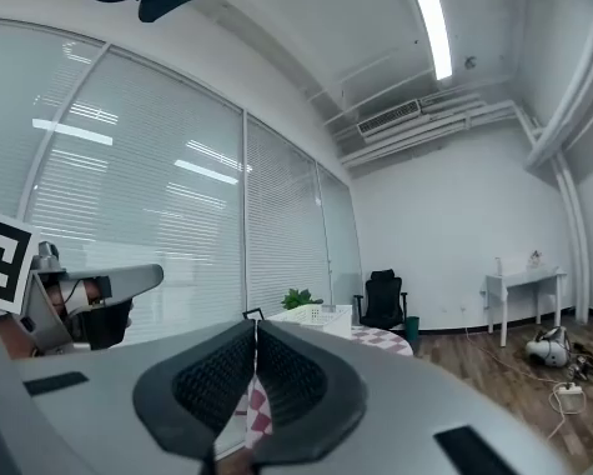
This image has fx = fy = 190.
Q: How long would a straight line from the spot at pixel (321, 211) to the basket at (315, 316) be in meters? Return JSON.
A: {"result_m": 1.32}
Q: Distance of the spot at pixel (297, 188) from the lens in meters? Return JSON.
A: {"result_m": 1.78}
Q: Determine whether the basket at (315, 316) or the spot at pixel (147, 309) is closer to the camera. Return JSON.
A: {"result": "spot at pixel (147, 309)"}
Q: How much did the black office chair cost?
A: Can't tell from the photo.
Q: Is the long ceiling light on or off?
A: The ceiling light is on.
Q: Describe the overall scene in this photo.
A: A gripper with dark textured fingers is in the foreground of an indoor room with white walls and a wood-look floor. Tall glass panels with blinds line the left side, and a black office chair and a small white table stand towards the back. Pipes and a vent run near the ceiling, and a long light is lit overhead.
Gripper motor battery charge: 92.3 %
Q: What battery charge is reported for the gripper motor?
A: The reported battery charge is 92.3 %.
